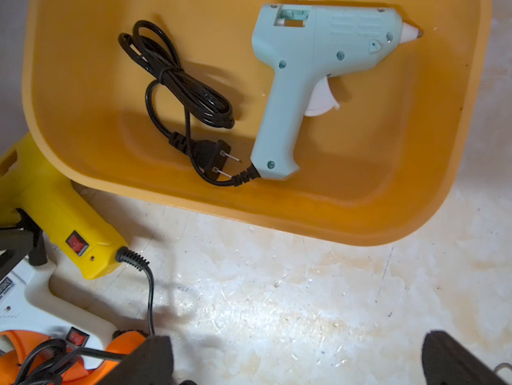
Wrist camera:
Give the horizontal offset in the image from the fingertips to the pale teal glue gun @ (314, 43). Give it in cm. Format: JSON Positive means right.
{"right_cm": 1.2}
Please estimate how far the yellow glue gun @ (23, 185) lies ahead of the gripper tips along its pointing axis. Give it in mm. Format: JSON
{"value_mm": 125}
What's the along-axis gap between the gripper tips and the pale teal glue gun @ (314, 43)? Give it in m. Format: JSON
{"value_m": 0.142}
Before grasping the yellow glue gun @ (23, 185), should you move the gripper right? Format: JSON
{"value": false}
